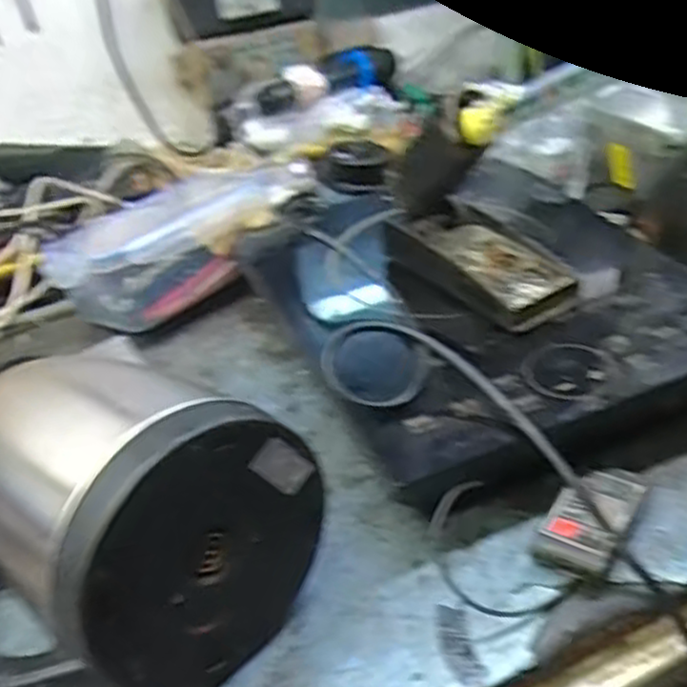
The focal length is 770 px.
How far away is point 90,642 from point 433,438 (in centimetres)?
22.9

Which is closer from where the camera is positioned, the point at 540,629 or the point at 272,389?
the point at 540,629

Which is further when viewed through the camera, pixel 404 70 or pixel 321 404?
pixel 404 70

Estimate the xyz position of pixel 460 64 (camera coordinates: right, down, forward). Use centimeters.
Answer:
(17.4, -40.9, 117.7)

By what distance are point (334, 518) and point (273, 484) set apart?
0.12m

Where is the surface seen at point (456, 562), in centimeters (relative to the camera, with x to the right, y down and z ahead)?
(7.1, 13.7, 46.7)

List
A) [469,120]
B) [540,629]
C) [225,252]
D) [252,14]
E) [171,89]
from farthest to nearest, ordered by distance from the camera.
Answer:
[171,89] → [252,14] → [225,252] → [469,120] → [540,629]

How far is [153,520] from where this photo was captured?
35.5 centimetres

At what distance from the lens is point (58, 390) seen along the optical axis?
0.49 meters

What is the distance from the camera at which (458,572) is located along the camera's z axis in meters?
0.46

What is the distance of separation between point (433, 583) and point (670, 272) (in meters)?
0.32

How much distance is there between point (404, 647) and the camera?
0.42 meters

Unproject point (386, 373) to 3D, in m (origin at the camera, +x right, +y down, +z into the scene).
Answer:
(0.031, 0.022, 0.546)

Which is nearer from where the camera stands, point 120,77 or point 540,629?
point 540,629

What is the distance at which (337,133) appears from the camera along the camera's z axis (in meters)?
0.93

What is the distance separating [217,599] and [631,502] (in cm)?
26.1

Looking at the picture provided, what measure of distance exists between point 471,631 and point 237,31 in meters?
0.75

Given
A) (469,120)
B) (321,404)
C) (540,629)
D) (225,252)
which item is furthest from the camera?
(225,252)

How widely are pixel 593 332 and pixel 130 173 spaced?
597 millimetres

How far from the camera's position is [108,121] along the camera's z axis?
0.99 metres

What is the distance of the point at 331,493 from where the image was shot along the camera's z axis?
533mm

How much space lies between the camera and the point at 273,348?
27.58 inches

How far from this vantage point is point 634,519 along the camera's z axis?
0.47 metres
